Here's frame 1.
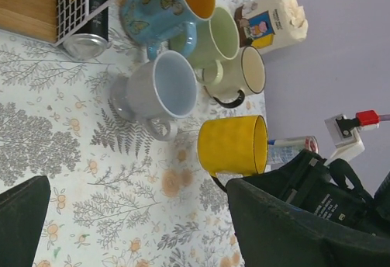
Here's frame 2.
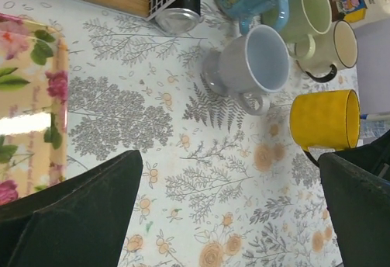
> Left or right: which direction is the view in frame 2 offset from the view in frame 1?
left
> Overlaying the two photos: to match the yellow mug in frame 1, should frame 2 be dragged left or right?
left
